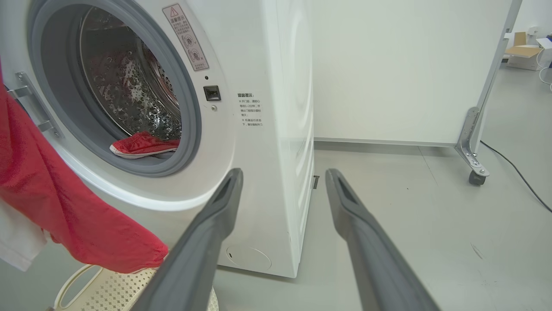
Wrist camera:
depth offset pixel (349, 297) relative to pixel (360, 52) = -24.3 cm
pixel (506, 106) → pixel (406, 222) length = 128.1 cm
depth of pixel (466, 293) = 44.1 cm
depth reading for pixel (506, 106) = 121.6 cm
